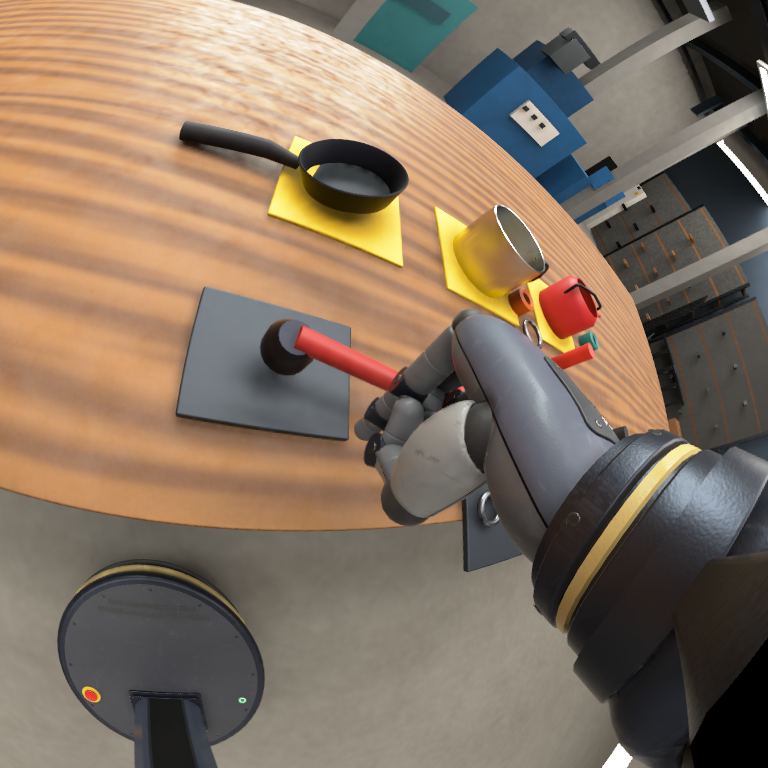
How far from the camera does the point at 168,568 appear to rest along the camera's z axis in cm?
66.9

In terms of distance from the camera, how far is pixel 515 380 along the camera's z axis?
0.307 feet

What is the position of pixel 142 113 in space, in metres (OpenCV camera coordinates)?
(-0.268, -0.300, 0.215)

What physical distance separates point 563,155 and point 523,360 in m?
5.476

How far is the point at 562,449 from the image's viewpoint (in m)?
0.072

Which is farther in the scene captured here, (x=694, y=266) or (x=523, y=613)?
(x=694, y=266)

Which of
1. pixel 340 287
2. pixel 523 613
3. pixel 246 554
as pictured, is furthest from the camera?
pixel 523 613

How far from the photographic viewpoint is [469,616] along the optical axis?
4.250 ft

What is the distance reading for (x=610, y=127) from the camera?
4.575 metres

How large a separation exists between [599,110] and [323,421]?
8313 millimetres

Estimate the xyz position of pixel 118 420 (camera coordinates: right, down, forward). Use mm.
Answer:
(-170, 23, 167)

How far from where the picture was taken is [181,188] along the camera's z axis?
0.231 metres

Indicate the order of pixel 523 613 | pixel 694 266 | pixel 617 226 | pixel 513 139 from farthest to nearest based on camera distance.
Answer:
1. pixel 617 226
2. pixel 694 266
3. pixel 513 139
4. pixel 523 613

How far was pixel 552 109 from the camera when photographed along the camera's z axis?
293.8 centimetres

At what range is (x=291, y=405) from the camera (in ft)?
0.774

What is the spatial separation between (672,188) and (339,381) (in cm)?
893.3

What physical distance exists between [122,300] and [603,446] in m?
0.280

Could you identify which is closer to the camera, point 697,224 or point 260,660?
point 260,660

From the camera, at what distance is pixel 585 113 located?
4.445 meters

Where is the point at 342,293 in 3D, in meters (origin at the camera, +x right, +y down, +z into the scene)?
(-0.039, -0.085, 0.305)

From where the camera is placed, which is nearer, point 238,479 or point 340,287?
point 238,479

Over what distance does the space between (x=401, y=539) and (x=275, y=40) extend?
1.583m

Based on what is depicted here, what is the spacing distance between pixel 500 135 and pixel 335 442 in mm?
4962
